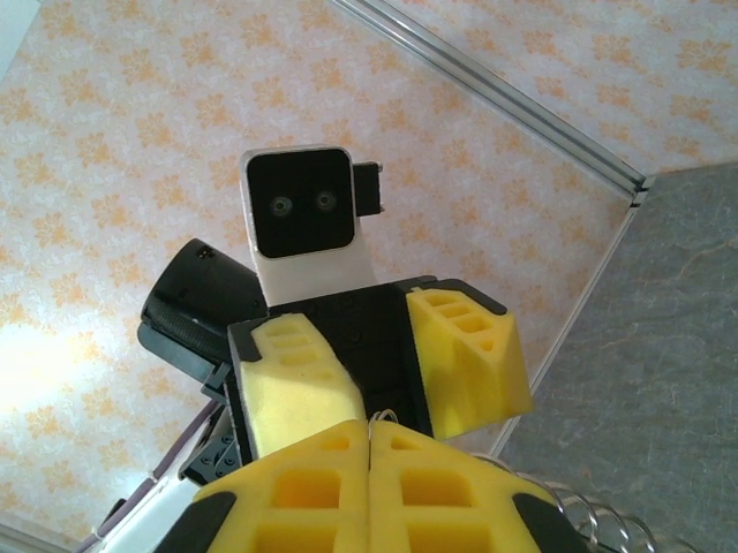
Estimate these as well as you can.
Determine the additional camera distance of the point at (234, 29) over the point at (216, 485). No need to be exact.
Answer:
24in
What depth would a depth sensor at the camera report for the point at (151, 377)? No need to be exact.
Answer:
29in
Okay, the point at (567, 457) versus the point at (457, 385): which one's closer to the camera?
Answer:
the point at (457, 385)
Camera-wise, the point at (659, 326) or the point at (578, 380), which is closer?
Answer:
the point at (659, 326)
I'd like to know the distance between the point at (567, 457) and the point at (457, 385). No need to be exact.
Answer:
20in
